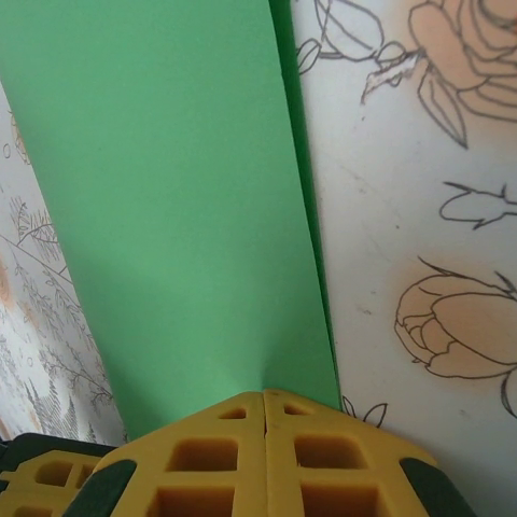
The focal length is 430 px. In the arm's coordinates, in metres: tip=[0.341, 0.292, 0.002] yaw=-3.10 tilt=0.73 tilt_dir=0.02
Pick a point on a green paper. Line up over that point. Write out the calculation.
Green paper: at (149, 105)
Spot straight below the gripper: (271, 410)
Error right in the image ≈ -0.031 m
Error up in the image ≈ 0.062 m
Image right, in the arm's axes = (cos(yaw), sin(yaw)) = (cos(-3.10), sin(-3.10)) = (-0.999, -0.042)
Image up, in the arm's axes = (-sin(yaw), cos(yaw)) = (0.042, -0.999)
Move = error right × image right + error up × image up = -0.031 × (-0.999, -0.042) + 0.062 × (0.042, -0.999) = (0.034, -0.061) m
Goal = tip + move = (0.341, 0.292) + (0.034, -0.061) = (0.375, 0.231) m
Distance to move = √(0.034² + (-0.061)²) = 0.070 m
Lined up before the move (within 0.02 m)? 0.070 ≥ 0.02, so no
